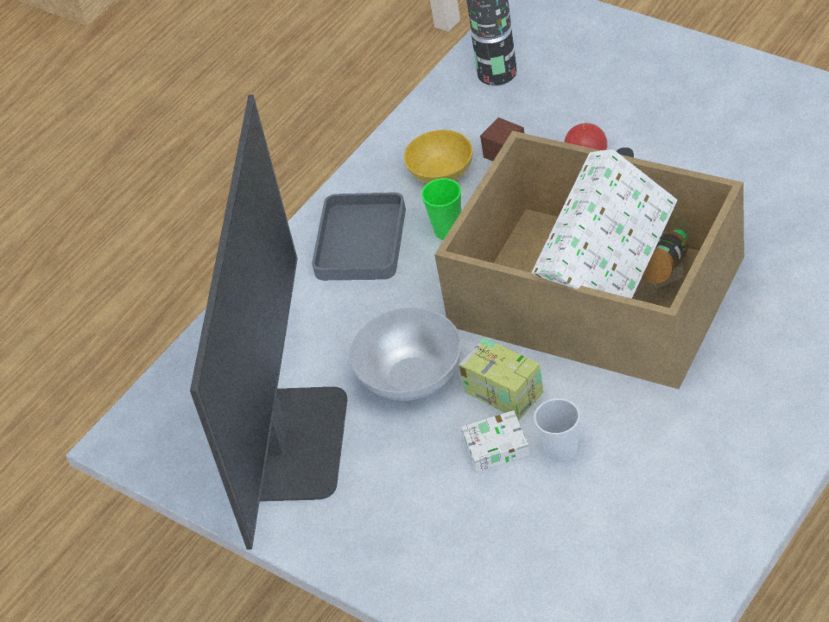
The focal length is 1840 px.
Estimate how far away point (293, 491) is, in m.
2.810
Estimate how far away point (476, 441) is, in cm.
280.3
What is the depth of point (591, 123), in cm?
329.1
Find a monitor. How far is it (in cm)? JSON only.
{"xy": [256, 354], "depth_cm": 267.5}
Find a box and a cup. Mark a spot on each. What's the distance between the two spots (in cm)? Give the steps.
Box: pixel (501, 377), depth ≈ 282.6 cm
Cup: pixel (442, 205), depth ≈ 307.0 cm
Offset across the image ≈ 29.3 cm
Depth offset = 307.0 - 282.6 = 24.4 cm
Straight-line distance = sqrt(offset across the image^2 + depth offset^2) = sqrt(29.3^2 + 24.4^2) = 38.1 cm
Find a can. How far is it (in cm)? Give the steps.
Position in the image: (495, 59)
Opposite edges: (475, 59), (514, 54)
Size in the image = sqrt((514 - 475)^2 + (59 - 54)^2) = 39 px
Real size ≈ 7.1 cm
Distance = focal length * real size / size in the image = 1840 * 7.1 / 39 = 335.0 cm
